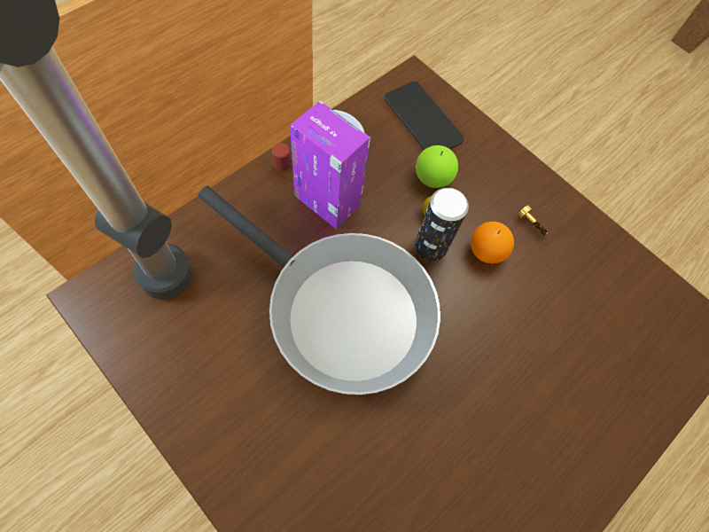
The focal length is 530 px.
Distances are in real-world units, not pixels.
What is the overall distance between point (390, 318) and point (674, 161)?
1.556 m

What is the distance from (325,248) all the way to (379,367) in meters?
0.193

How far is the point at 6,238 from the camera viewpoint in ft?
5.080

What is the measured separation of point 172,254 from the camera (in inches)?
29.40

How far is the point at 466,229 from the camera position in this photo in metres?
0.863

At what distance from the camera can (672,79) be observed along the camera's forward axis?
2.005 meters

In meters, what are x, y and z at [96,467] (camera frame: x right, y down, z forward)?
(-0.637, 0.498, 1.306)

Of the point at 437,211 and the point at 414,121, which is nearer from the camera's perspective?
the point at 437,211

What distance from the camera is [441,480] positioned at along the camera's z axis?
0.698 m

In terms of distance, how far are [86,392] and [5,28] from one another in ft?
4.039

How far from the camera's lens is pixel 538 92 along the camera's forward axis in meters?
1.930

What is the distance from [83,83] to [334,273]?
572mm

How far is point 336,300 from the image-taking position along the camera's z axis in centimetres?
79.1

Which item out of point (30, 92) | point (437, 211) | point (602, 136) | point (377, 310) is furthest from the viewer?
point (602, 136)

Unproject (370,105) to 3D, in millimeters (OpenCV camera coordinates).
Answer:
(30, -291, 959)

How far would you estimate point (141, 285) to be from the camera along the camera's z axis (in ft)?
2.460

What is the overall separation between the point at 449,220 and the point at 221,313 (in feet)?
1.162

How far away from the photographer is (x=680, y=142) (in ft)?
6.154

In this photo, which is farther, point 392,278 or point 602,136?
point 602,136

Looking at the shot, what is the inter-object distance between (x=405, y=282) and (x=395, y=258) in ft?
0.130

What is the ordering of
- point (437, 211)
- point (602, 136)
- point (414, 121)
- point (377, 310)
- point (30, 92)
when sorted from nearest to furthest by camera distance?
point (30, 92) < point (437, 211) < point (377, 310) < point (414, 121) < point (602, 136)

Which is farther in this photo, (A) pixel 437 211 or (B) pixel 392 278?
(B) pixel 392 278

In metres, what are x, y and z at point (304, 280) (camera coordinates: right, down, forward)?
(-0.076, 0.022, 0.799)
